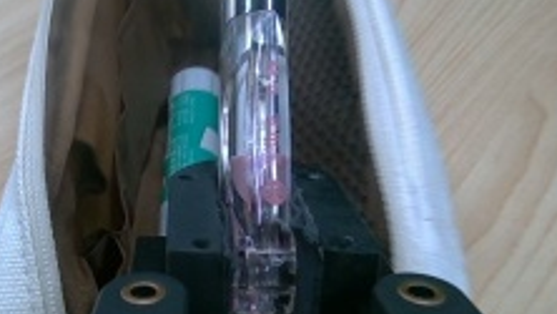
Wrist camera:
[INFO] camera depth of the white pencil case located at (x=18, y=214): 0.079 metres
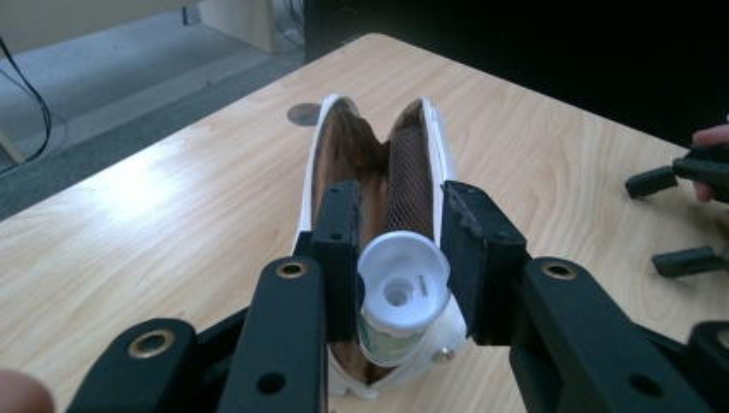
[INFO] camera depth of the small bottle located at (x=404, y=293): 0.100 metres
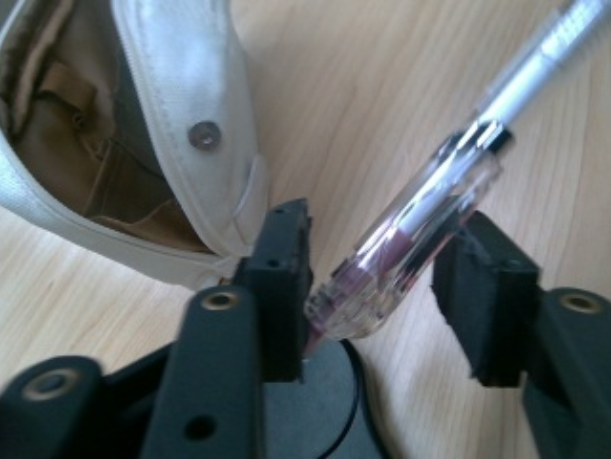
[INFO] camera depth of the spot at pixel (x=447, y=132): 0.185 metres
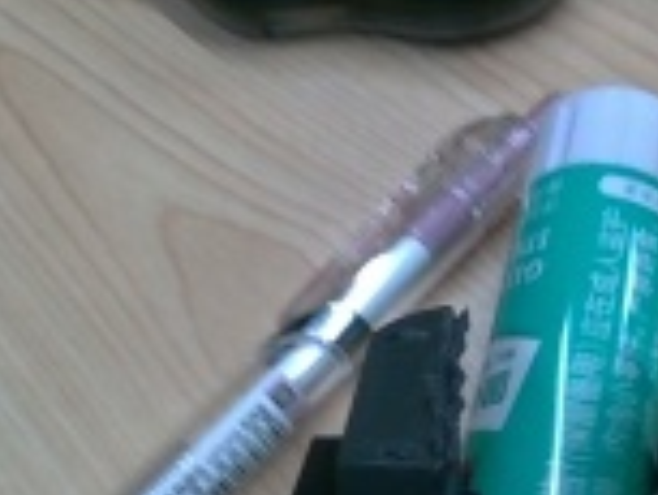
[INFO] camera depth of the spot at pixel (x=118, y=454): 0.140 metres
